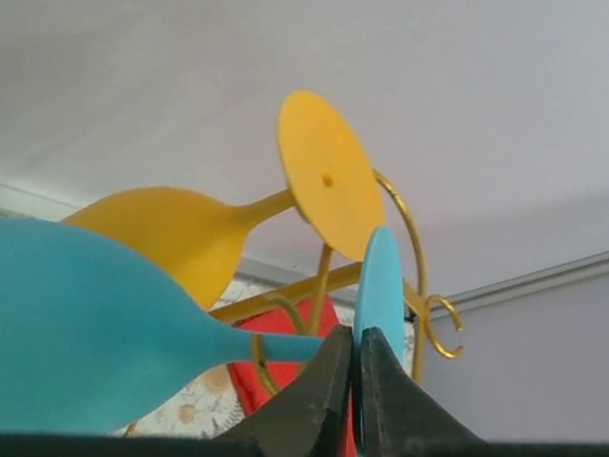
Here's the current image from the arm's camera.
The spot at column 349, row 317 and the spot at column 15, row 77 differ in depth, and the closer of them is the spot at column 15, row 77.
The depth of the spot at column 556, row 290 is 90.0 centimeters.
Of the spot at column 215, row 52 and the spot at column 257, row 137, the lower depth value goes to the spot at column 215, row 52.
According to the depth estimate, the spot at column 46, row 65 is 37.4 centimeters from the camera.
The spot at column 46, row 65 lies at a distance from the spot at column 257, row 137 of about 15.7 centimeters.
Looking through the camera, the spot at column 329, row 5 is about 33.8 centimeters away.
